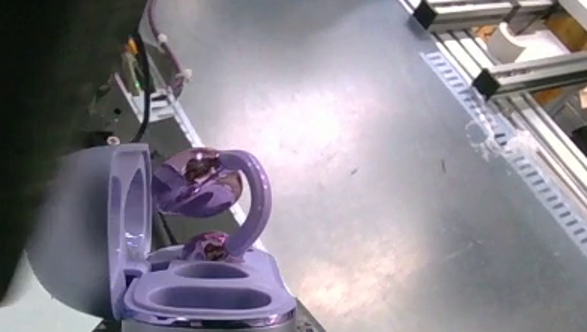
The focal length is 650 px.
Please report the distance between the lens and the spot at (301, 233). Approximately 0.537 m.
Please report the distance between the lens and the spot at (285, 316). Approximately 0.097 m.
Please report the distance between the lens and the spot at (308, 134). Approximately 0.620 m.
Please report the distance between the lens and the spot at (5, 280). Approximately 0.066 m.
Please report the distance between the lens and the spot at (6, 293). Approximately 0.068 m.
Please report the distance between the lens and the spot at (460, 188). Approximately 0.659 m.
